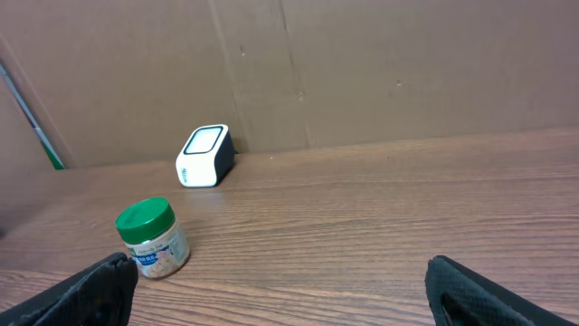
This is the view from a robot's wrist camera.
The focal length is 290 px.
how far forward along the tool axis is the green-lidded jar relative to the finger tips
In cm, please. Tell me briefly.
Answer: Approximately 20.7 cm.
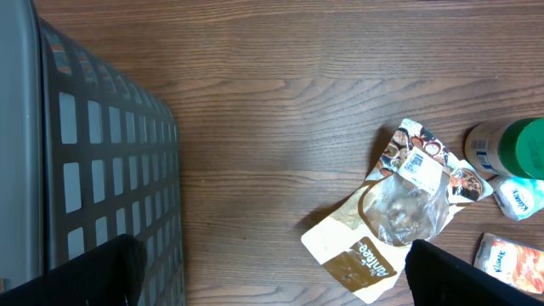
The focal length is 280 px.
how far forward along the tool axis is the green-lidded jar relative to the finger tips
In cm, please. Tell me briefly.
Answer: Approximately 19.9 cm.
